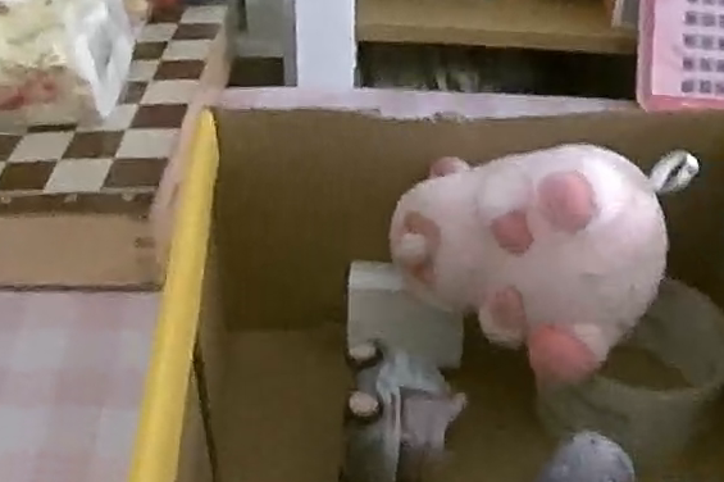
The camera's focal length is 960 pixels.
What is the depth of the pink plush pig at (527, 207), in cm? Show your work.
Real size ≈ 9.5 cm
Edge pixels: (458, 159), (655, 297)
Apparent size = √((655 - 458)² + (297 - 159)²) = 241 px
Distance from the camera = focal length × real size / apparent size = 960 × 9.5 / 241 = 37.8 cm
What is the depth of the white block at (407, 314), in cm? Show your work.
Real size ≈ 5.1 cm
Edge pixels: (347, 299), (463, 328)
Apparent size = √((463 - 347)² + (328 - 299)²) = 120 px
Distance from the camera = focal length × real size / apparent size = 960 × 5.1 / 120 = 40.8 cm
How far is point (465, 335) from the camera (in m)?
0.450
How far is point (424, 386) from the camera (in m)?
0.374
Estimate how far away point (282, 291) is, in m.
0.434
